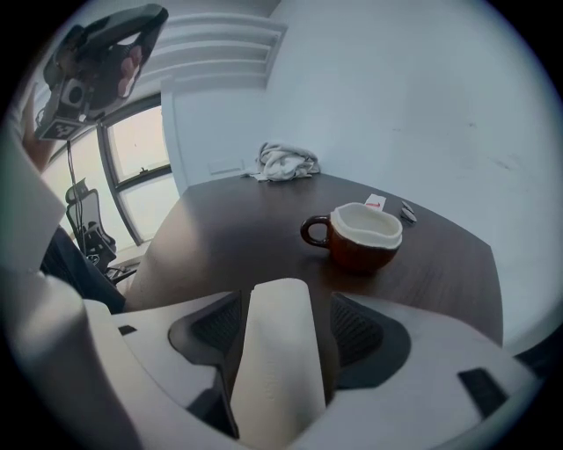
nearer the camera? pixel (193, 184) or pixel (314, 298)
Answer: Pixel (314, 298)
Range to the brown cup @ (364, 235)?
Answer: About 5.3 in
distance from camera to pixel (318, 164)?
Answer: About 32.4 in
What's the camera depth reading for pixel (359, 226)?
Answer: About 7.4 in
